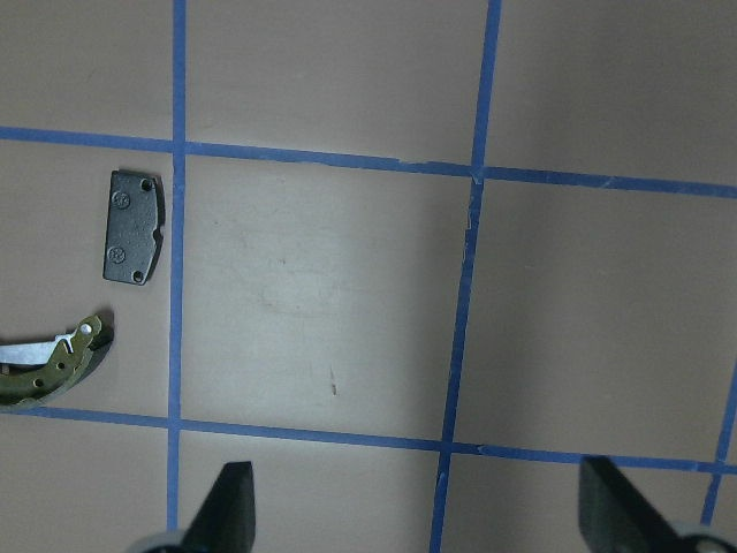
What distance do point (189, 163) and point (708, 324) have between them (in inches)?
17.66

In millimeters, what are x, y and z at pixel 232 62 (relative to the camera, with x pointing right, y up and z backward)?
(-110, 165, -413)

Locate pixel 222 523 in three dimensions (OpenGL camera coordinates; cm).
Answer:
(-3.3, -5.4, -11.6)

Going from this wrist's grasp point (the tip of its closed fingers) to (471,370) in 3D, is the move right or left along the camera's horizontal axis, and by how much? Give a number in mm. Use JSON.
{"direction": "right", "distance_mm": 72}

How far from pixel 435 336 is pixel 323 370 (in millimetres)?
101

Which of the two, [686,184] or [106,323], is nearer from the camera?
[686,184]

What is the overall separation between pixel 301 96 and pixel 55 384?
0.314 metres

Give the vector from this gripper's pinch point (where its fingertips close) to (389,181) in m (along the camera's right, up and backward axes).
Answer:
(0.001, 0.134, -0.267)

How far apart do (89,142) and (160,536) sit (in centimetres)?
35.6

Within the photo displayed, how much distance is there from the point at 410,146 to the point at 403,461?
0.272 m

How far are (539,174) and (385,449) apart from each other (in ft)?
0.882

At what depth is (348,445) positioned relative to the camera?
0.471m

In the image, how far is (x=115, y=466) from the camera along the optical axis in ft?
1.575

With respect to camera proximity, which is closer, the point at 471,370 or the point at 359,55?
the point at 359,55

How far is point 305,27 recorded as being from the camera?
1.337 ft

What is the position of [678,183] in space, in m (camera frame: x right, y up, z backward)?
(0.243, 0.073, -0.423)

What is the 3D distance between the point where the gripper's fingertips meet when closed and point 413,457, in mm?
330

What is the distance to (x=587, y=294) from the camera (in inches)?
17.41

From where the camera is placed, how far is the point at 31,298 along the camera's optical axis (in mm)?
452

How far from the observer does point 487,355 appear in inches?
17.86

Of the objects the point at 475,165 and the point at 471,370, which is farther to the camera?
the point at 471,370

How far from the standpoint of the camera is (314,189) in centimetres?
43.0

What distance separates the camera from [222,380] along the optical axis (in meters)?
0.462

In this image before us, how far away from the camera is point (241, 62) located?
0.413m

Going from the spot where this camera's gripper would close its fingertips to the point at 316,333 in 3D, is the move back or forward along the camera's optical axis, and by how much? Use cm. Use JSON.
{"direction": "forward", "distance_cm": 29.3}
